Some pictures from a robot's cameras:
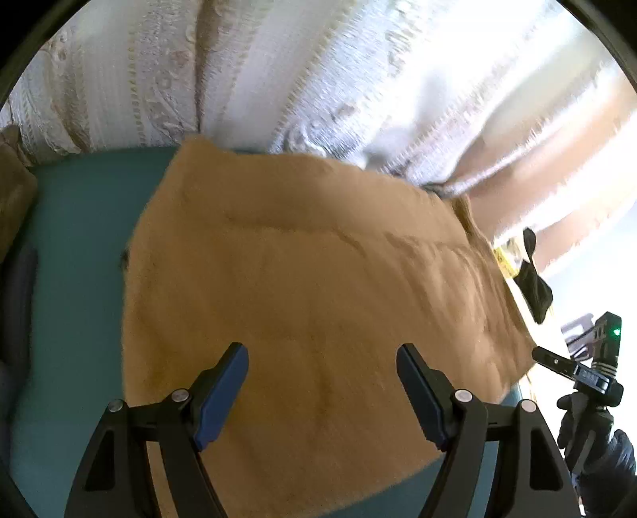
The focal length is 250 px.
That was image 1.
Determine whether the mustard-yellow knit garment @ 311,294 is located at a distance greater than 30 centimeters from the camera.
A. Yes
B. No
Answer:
B
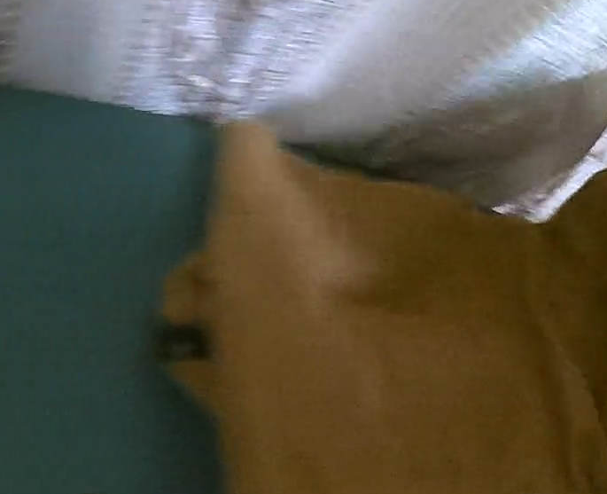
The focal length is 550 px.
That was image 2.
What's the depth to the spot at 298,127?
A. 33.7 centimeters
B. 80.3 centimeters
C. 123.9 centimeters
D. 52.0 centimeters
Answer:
A
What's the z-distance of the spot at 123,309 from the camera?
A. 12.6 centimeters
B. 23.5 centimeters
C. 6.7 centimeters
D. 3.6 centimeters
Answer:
B
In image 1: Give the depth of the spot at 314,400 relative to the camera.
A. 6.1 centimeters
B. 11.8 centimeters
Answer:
B
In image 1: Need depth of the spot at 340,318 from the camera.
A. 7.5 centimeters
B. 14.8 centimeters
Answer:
B
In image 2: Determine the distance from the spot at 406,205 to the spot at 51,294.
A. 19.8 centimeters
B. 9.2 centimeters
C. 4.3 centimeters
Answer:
A
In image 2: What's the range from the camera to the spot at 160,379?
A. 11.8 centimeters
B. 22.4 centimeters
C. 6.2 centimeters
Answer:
B
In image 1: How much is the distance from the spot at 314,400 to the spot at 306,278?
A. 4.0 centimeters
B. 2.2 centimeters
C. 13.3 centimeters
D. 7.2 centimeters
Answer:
D
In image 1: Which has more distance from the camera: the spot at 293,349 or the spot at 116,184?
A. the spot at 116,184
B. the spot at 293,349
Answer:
A
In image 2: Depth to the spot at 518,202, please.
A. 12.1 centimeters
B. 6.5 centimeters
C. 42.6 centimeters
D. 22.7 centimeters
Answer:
C
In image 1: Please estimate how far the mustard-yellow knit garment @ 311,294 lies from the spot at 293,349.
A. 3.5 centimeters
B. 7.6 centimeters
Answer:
A
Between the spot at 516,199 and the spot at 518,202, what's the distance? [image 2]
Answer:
0.6 centimeters.
